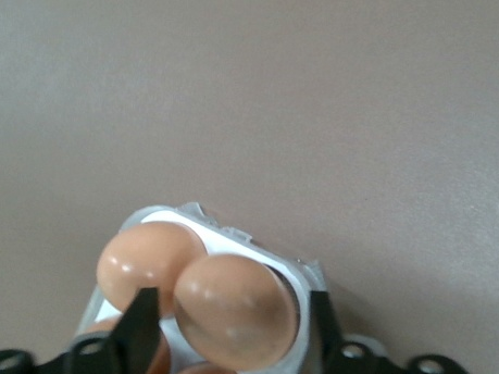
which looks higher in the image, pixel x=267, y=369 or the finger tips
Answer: The finger tips
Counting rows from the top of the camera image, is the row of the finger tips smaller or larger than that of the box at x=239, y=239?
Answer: Larger
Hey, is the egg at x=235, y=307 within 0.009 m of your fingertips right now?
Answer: No
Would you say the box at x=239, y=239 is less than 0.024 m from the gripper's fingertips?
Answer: No
